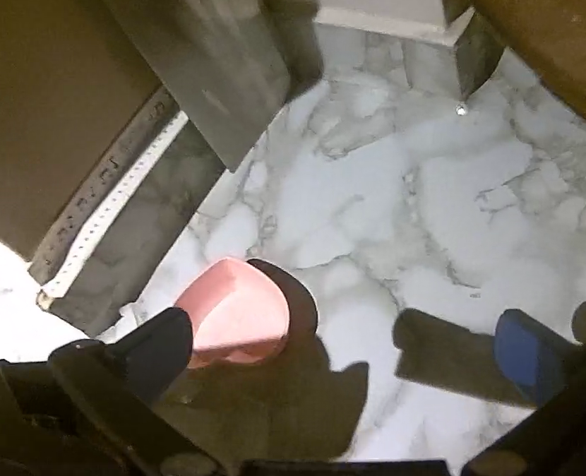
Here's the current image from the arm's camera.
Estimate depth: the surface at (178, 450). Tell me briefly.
It's about 65 millimeters away.
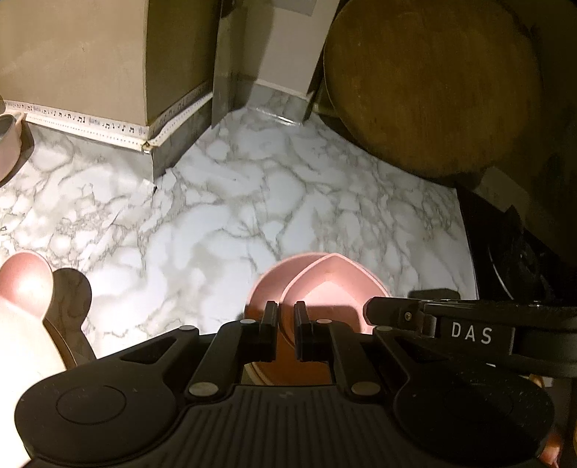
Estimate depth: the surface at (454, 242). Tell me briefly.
It's about 410 millimeters away.
